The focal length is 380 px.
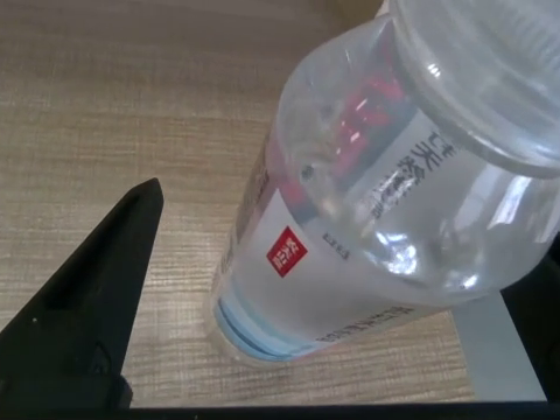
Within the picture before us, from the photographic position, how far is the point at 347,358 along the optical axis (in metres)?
0.212

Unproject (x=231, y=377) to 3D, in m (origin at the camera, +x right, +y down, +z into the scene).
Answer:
(-0.025, 0.085, 0.193)

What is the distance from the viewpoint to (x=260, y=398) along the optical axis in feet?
0.627

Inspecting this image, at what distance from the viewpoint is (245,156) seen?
0.251m

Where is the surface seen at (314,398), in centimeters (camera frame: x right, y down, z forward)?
(1.8, 9.9, 19.7)

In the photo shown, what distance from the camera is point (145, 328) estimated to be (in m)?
0.190

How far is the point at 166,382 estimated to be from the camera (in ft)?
0.603

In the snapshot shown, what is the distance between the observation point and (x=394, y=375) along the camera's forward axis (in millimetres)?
216

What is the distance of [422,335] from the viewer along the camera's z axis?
0.230m

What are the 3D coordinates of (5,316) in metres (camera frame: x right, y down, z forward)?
(-0.132, 0.051, 0.180)

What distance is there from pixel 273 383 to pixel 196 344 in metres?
0.045

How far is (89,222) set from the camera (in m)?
0.208

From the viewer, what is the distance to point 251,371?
196 millimetres
